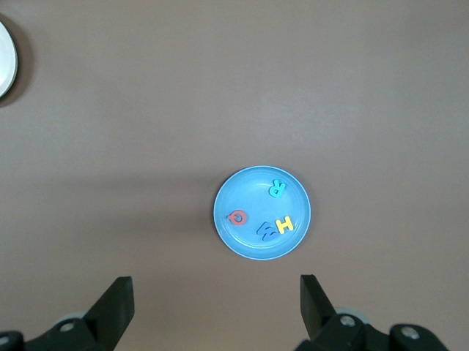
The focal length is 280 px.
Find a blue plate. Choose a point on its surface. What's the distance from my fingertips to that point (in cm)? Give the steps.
Where the fingertips would meet: pixel (217, 279), depth ≈ 16.4 cm
Blue plate: pixel (262, 206), depth ≈ 59.6 cm
Forward = object depth − fingertip depth = 59.6 − 16.4 = 43.2 cm
Right of the fingertips ≈ 6.7 cm
Down from the fingertips ≈ 0.3 cm
Distance = √(forward² + right² + down²) = √(43.2² + 6.7² + 0.3²) = 43.7 cm
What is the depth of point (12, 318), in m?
0.64
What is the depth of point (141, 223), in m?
0.61
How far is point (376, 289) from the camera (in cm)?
61.3
